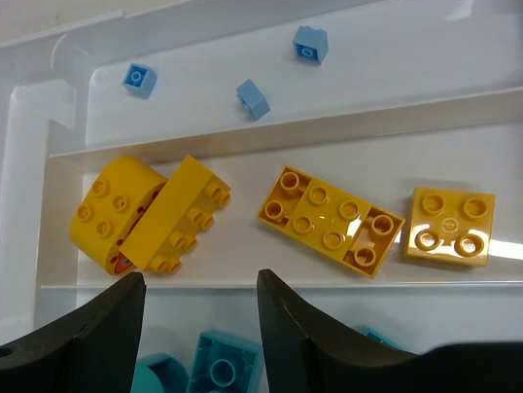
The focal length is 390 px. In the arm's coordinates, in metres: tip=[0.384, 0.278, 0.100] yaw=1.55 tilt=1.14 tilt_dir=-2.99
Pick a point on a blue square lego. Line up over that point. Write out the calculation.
Blue square lego: at (310, 41)
Where the gripper would land: (237, 288)
Offset right in the picture ≈ 0.045 m
Offset up in the picture ≈ 0.131 m
Picture right, in the arm's axes = (cos(yaw), sin(yaw)) = (cos(1.55), sin(1.55)) = (0.021, 1.000)
Picture up, in the arm's axes = (-sin(yaw), cos(yaw)) = (-1.000, 0.021)
Move = offset right · picture right + offset up · picture up = 0.045 · (0.021, 1.000) + 0.131 · (-1.000, 0.021) = (-0.130, 0.048) m
New position = tip + move = (0.384, 0.278) + (-0.130, 0.048) = (0.254, 0.326) m
Distance to move = √((-0.130)² + 0.048²) = 0.139 m
Lined up before moving (within 0.02 m)? 0.139 ≥ 0.02, so no
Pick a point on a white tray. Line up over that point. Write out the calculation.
White tray: at (411, 104)
Where the gripper would land: (237, 288)
Offset right in the picture ≈ 0.087 m
Offset up in the picture ≈ 0.078 m
Picture right, in the arm's axes = (cos(yaw), sin(yaw)) = (cos(1.55), sin(1.55)) = (0.021, 1.000)
Picture up, in the arm's axes = (-sin(yaw), cos(yaw)) = (-1.000, 0.021)
Move = offset right · picture right + offset up · picture up = 0.087 · (0.021, 1.000) + 0.078 · (-1.000, 0.021) = (-0.076, 0.089) m
New position = tip + move = (0.384, 0.278) + (-0.076, 0.089) = (0.308, 0.367) m
Distance to move = √((-0.076)² + 0.089²) = 0.117 m
Lined up before moving (within 0.02 m)? 0.117 ≥ 0.02, so no
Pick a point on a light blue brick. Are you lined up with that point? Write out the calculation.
Light blue brick: at (254, 100)
Where the gripper would land: (237, 288)
Offset right in the picture ≈ 0.012 m
Offset up in the picture ≈ 0.102 m
Picture right, in the arm's axes = (cos(yaw), sin(yaw)) = (cos(1.55), sin(1.55)) = (0.021, 1.000)
Picture up, in the arm's axes = (-sin(yaw), cos(yaw)) = (-1.000, 0.021)
Move = offset right · picture right + offset up · picture up = 0.012 · (0.021, 1.000) + 0.102 · (-1.000, 0.021) = (-0.102, 0.014) m
New position = tip + move = (0.384, 0.278) + (-0.102, 0.014) = (0.282, 0.292) m
Distance to move = √((-0.102)² + 0.014²) = 0.103 m
Lined up (within 0.02 m)? 0.103 ≥ 0.02, so no
